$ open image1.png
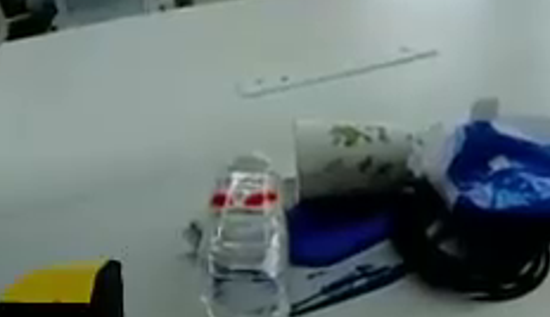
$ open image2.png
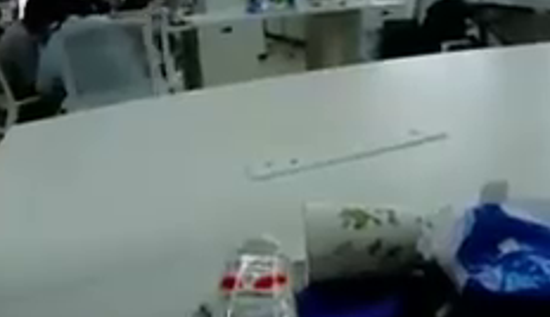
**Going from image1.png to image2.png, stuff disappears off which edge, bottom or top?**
bottom

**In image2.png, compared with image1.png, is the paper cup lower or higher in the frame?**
lower

